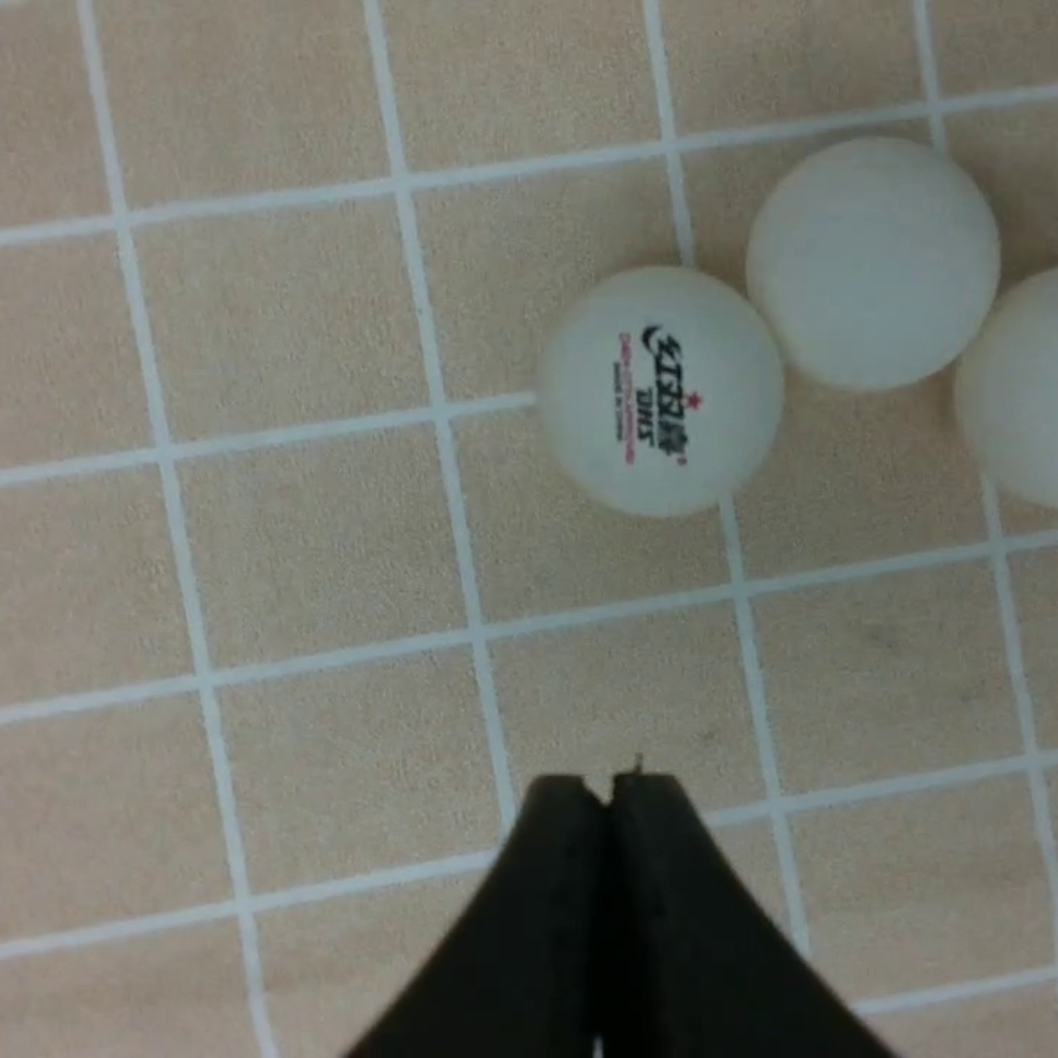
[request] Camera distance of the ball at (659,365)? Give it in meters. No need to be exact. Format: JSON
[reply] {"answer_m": 0.19}
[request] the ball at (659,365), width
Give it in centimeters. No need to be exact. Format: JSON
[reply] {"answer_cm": 4}
